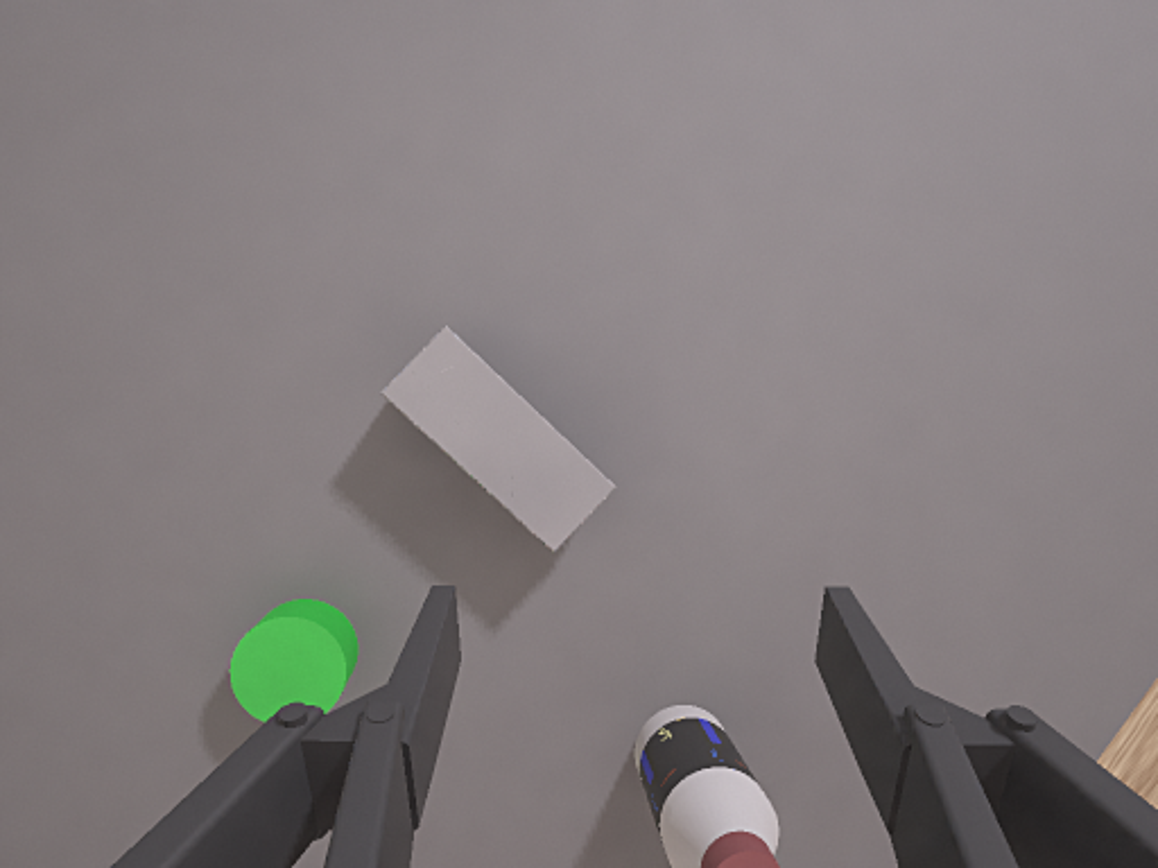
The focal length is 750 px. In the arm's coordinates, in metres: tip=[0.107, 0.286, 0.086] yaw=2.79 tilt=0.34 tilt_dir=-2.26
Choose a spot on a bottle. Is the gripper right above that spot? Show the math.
Bottle: pixel (704, 794)
Going straight down, the gripper lands at: (571, 503)
Offset right in the picture ≈ 0.052 m
Offset up in the picture ≈ -0.118 m
Picture right, in the arm's axes = (cos(yaw), sin(yaw)) = (cos(2.79), sin(2.79)) = (-0.939, 0.344)
Picture up, in the arm's axes = (-sin(yaw), cos(yaw)) = (-0.344, -0.939)
Move = offset right · picture right + offset up · picture up = 0.052 · (-0.939, 0.344) + (-0.118) · (-0.344, -0.939) = (-0.008, 0.129) m
Goal = tip + move = (0.107, 0.286) + (-0.008, 0.129) = (0.099, 0.415) m
Length of the move = √((-0.008)² + 0.129²) = 0.129 m
Lined up (within 0.02 m)? 0.129 ≥ 0.02, so no
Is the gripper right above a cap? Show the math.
Cap: pixel (295, 658)
Going straight down, the gripper lands at: (571, 503)
Offset right in the picture ≈ -0.127 m
Offset up in the picture ≈ -0.071 m
Picture right, in the arm's axes = (cos(yaw), sin(yaw)) = (cos(2.79), sin(2.79)) = (-0.939, 0.344)
Picture up, in the arm's axes = (-sin(yaw), cos(yaw)) = (-0.344, -0.939)
Move = offset right · picture right + offset up · picture up = -0.127 · (-0.939, 0.344) + (-0.071) · (-0.344, -0.939) = (0.144, 0.023) m
Goal = tip + move = (0.107, 0.286) + (0.144, 0.023) = (0.251, 0.309) m
Length of the move = √(0.144² + 0.023²) = 0.146 m
Lined up (within 0.02 m)? 0.146 ≥ 0.02, so no
